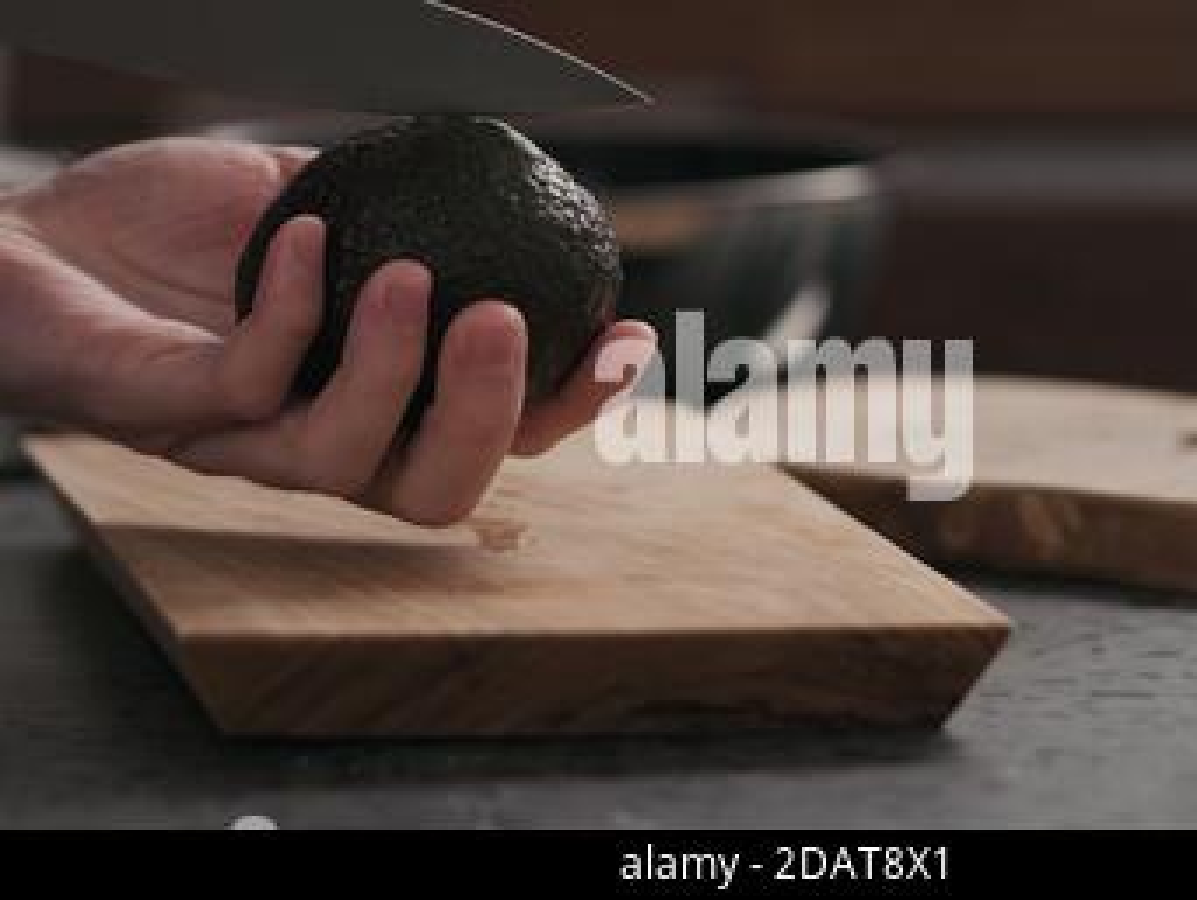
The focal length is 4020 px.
the avocado, width
Give it in centimetres.
6.7 centimetres
Find the depth of the olive wood cutting board @ x=526, y=600. Give it in centimetres.
82.0 centimetres
